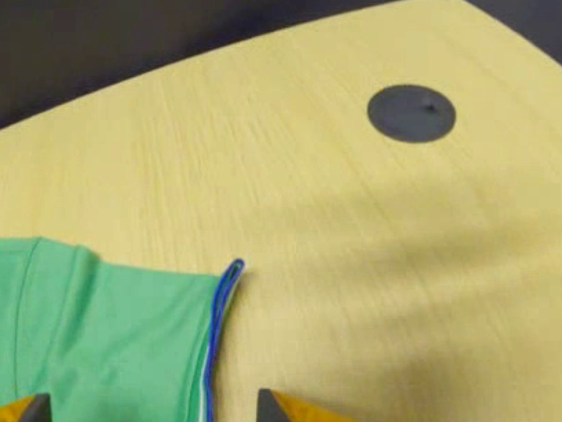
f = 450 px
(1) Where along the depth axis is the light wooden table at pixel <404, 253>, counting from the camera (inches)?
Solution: I'd say 8.1 in.
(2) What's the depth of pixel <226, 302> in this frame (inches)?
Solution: 7.7 in from the camera.
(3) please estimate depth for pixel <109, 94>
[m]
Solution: Approximately 0.335 m.
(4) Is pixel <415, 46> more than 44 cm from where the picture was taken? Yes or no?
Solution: No
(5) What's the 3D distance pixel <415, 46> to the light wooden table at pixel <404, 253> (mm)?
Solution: About 196 mm.
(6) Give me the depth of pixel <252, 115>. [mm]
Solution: Pixel <252, 115> sits about 285 mm away.
